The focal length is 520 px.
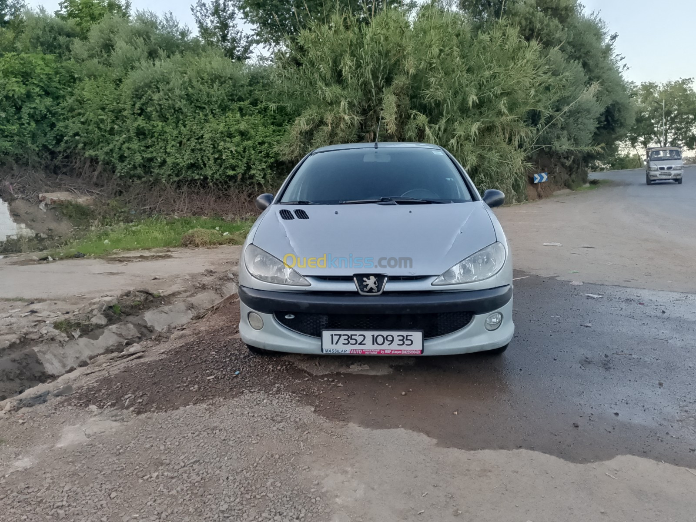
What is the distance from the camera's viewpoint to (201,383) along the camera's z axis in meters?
3.49

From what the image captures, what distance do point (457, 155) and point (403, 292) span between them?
31.7 ft

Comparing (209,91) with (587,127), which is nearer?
(209,91)

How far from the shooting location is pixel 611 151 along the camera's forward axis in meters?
27.3

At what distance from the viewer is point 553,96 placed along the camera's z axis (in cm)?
1680

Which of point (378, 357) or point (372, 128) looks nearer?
point (378, 357)

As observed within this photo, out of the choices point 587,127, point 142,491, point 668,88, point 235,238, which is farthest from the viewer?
point 668,88

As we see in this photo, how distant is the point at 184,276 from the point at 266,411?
12.4 ft

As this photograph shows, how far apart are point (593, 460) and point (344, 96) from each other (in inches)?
405

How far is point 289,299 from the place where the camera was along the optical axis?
3135 millimetres

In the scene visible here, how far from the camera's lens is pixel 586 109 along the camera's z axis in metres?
21.4

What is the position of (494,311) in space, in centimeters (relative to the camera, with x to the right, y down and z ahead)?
(90, 31, 320)

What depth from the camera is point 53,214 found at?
10.8 m

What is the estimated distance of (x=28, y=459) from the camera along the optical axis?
2.62 m

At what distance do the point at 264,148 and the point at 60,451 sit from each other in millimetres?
9489

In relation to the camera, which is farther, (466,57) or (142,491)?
(466,57)

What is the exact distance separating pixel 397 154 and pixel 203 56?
9.65 m

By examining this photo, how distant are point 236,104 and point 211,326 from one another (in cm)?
835

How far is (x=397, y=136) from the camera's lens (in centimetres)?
1215

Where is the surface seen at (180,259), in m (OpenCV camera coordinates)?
(-2.49, -0.02, 7.74)

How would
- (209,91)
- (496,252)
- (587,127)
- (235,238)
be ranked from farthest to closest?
(587,127)
(209,91)
(235,238)
(496,252)

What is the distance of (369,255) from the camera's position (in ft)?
10.4

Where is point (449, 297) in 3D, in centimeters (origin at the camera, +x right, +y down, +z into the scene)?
(60, 22, 306)
